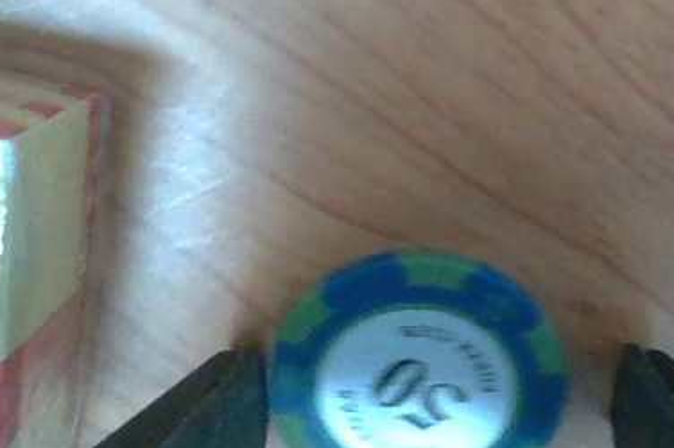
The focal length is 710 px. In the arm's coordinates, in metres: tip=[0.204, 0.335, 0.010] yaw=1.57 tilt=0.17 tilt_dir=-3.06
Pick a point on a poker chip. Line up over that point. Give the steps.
Poker chip: at (420, 380)
Spot straight below the gripper: (438, 387)
Error right in the picture ≈ -0.003 m
Error up in the picture ≈ 0.003 m
Picture right, in the arm's axes = (cos(yaw), sin(yaw)) = (cos(1.57), sin(1.57)) = (0.001, 1.000)
Picture up, in the arm's axes = (-sin(yaw), cos(yaw)) = (-1.000, 0.001)
Move = error right * picture right + error up * picture up = -0.003 * (0.001, 1.000) + 0.003 * (-1.000, 0.001) = (-0.003, -0.003) m
Target = tip + move = (0.204, 0.335) + (-0.003, -0.003) = (0.201, 0.332) m
Length of the move = sqrt((-0.003)^2 + (-0.003)^2) = 0.004 m
Lined up already (within 0.02 m)? 0.004 < 0.02, so yes
